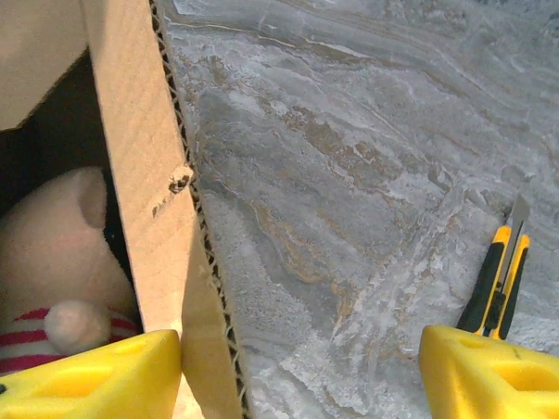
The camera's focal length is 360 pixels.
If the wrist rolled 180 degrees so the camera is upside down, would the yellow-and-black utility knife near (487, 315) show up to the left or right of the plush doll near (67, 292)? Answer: left
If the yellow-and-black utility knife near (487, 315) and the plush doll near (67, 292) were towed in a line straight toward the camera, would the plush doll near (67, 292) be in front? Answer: yes
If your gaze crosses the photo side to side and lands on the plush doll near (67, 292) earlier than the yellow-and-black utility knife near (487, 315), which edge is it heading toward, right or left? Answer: right
